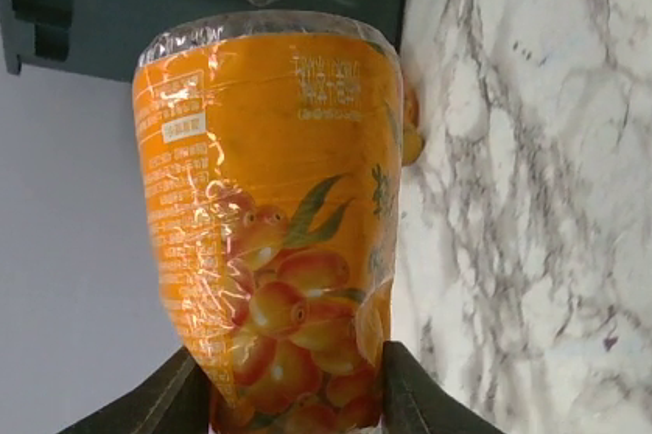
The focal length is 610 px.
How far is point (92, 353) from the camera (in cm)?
71.0
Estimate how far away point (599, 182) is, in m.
0.346
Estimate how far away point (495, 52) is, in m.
0.451
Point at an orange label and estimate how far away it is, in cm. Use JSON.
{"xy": [269, 133], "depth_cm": 11.4}
